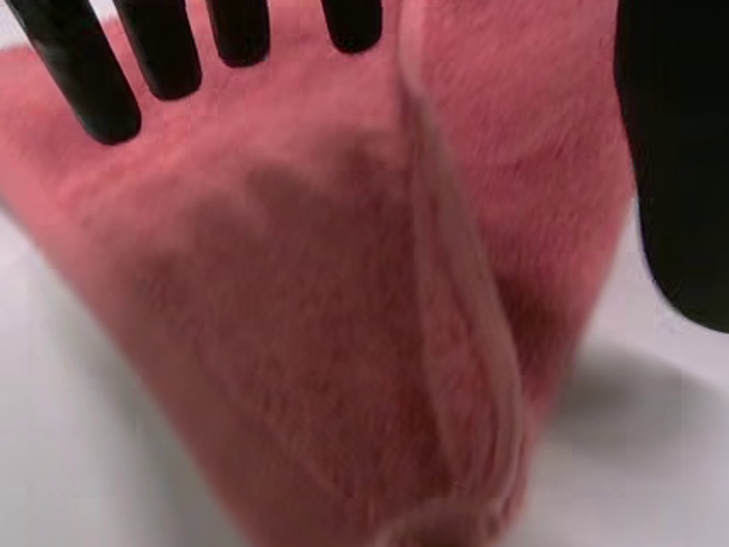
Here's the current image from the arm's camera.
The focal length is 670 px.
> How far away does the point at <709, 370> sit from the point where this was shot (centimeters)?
20.2 cm.
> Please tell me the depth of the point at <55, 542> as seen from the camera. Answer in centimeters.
19.0 cm.
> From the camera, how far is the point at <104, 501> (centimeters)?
19.7 cm.
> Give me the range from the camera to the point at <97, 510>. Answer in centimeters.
19.5 cm.
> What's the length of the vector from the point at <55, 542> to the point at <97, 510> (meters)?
0.014 m.
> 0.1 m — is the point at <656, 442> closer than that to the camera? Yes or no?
No.
